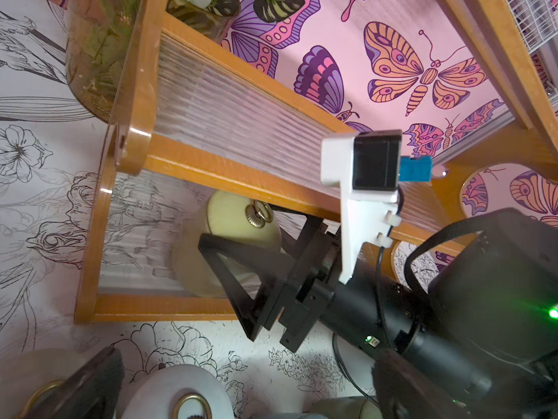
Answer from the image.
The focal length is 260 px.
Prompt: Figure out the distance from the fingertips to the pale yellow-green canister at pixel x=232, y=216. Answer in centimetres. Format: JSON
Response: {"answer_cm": 13.2}

